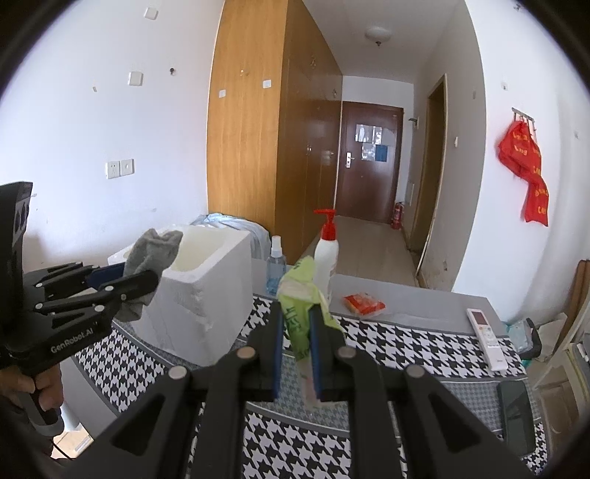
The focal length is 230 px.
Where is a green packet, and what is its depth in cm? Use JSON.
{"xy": [301, 294], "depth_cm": 12.0}
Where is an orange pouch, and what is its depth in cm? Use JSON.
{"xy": [364, 303], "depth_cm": 42.3}
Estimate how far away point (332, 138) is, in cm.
288.5
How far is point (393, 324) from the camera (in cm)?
39.9
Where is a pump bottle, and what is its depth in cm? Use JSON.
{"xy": [326, 254], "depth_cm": 38.6}
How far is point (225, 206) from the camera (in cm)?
163.4
